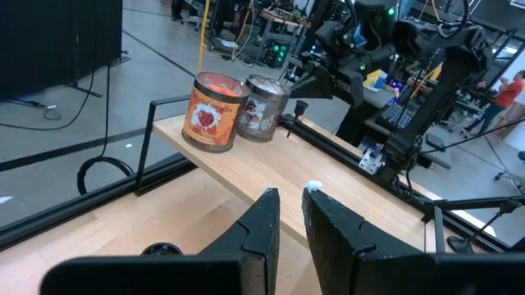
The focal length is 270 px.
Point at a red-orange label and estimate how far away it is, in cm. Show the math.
Pixel: (212, 114)
Endpoints: (188, 111), (232, 128)
Span in the image = √((232 − 188)² + (128 − 111)²) = 47 px
Real span ≈ 6.3 cm
Depth = focal length × real span ÷ span in the image = 270 × 6.3 ÷ 47 = 36.2 cm
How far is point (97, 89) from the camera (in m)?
2.27
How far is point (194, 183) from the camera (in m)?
0.52
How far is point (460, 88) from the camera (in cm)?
61.8
